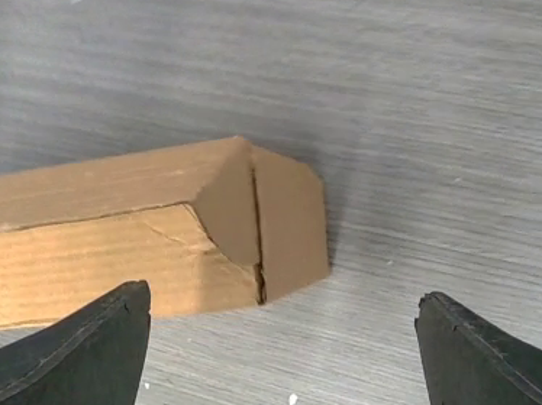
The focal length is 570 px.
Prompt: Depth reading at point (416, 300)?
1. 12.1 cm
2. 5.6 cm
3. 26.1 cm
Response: 3. 26.1 cm

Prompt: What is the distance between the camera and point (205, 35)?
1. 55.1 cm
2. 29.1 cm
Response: 2. 29.1 cm

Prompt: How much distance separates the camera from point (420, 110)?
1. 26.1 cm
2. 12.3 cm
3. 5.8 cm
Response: 1. 26.1 cm

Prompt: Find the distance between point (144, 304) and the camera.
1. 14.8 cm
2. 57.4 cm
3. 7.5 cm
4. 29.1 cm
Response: 1. 14.8 cm

